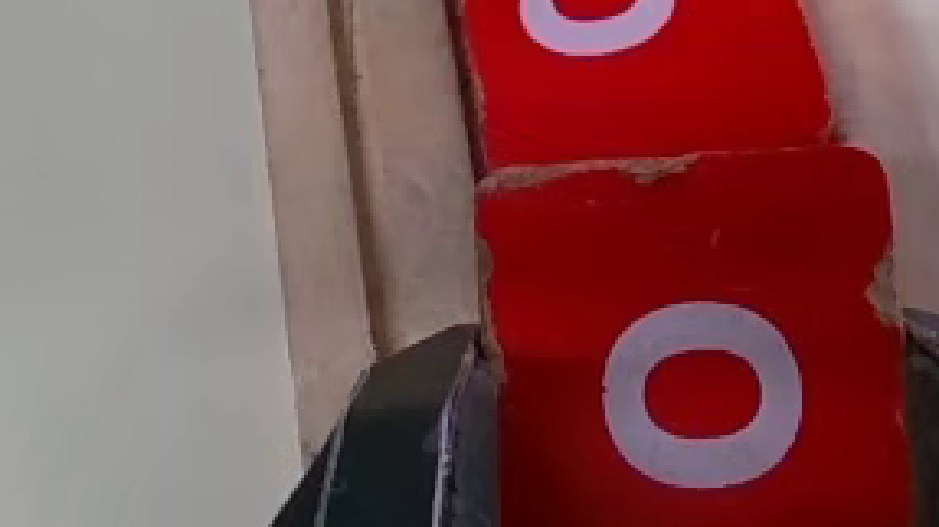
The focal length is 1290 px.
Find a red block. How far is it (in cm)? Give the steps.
Position in the image: (698, 342)
Endpoints: (506, 381), (901, 352)
Size in pixels = √((901 - 506)² + (381 - 352)²) = 396 px
Physical size ≈ 2.9 cm
Depth = focal length × physical size / size in pixels = 1290 × 2.9 / 396 = 9.4 cm
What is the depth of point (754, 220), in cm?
9.5
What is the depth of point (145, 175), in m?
0.121
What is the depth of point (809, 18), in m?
0.125
